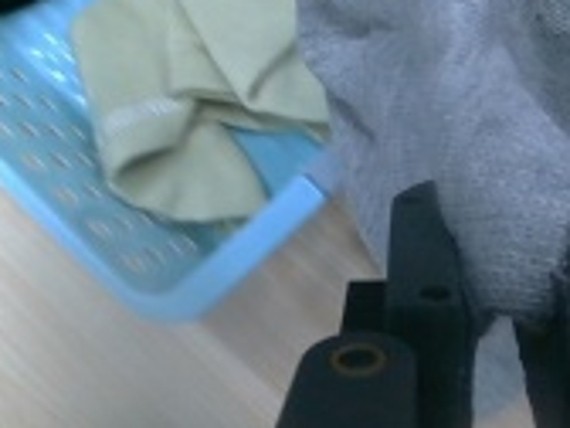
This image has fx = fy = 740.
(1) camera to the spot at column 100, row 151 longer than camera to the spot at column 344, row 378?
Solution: yep
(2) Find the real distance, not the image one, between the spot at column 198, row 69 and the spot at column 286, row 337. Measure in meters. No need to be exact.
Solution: approx. 0.11 m
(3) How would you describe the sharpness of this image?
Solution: The image is rather blurry and lacks fine detail.
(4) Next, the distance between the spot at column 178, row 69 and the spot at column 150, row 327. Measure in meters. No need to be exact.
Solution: approx. 0.11 m
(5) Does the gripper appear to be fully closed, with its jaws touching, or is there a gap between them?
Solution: There is a gap between the jaws, with grey fabric visible at it.
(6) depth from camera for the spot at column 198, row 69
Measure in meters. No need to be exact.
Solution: approx. 0.29 m
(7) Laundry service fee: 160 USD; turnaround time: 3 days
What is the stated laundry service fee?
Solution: 160 USD
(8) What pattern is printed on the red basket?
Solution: The basket is blue, not red.
